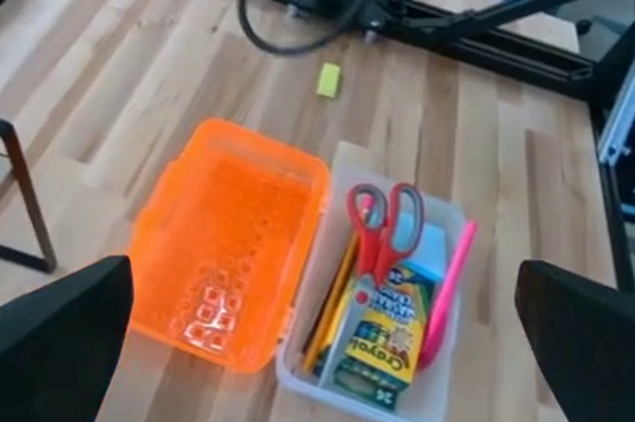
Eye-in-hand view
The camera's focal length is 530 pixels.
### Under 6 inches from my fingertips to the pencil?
No

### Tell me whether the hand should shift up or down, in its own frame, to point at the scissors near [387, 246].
Down

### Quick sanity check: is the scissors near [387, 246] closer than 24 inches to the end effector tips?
Yes

